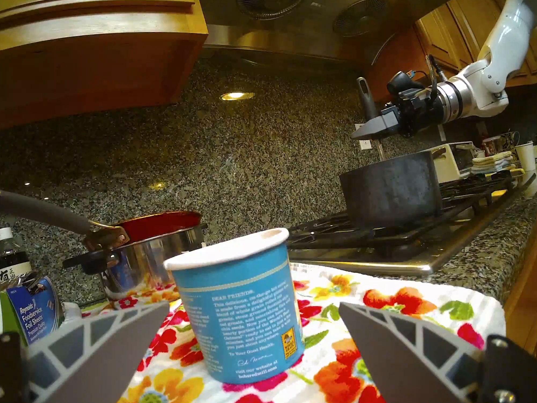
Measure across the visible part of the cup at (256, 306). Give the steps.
Physical span ≈ 6.7 cm
Opposite edges: (191, 325), (294, 296)
Apparent span = √((294 - 191)² + (325 - 296)²) = 107 px
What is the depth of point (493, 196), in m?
0.494
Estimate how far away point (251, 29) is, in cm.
74.3
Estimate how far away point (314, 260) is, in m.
0.384
